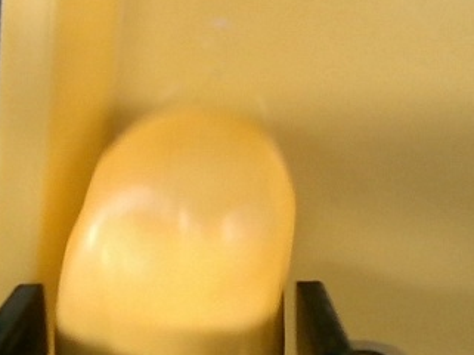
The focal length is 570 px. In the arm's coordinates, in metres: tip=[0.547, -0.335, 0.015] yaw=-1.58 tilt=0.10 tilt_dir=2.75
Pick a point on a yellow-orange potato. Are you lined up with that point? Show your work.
Yellow-orange potato: pixel (180, 241)
Going straight down, the gripper lands at: (171, 331)
Error right in the image ≈ 0.007 m
Error up in the image ≈ 0.042 m
Image right, in the arm's axes = (cos(yaw), sin(yaw)) = (cos(-1.58), sin(-1.58)) = (-0.009, -1.000)
Image up, in the arm's axes = (-sin(yaw), cos(yaw)) = (1.000, -0.009)
Move = error right × image right + error up × image up = 0.007 × (-0.009, -1.000) + 0.042 × (1.000, -0.009) = (0.042, -0.007) m
Target = tip + move = (0.547, -0.335) + (0.042, -0.007) = (0.589, -0.342) m
Length of the move = √(0.042² + (-0.007)²) = 0.043 m
Lined up (within 0.02 m)? 0.043 ≥ 0.02, so no
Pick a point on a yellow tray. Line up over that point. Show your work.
Yellow tray: pixel (43, 49)
Going straight down, the gripper lands at: (171, 331)
Error right in the image ≈ -0.028 m
Error up in the image ≈ 0.082 m
Image right, in the arm's axes = (cos(yaw), sin(yaw)) = (cos(-1.58), sin(-1.58)) = (-0.009, -1.000)
Image up, in the arm's axes = (-sin(yaw), cos(yaw)) = (1.000, -0.009)
Move = error right × image right + error up × image up = -0.028 × (-0.009, -1.000) + 0.082 × (1.000, -0.009) = (0.082, 0.027) m
Target = tip + move = (0.547, -0.335) + (0.082, 0.027) = (0.629, -0.308) m
Length of the move = √(0.082² + 0.027²) = 0.086 m
Lined up to begin with (within 0.02 m)? 0.086 ≥ 0.02, so no
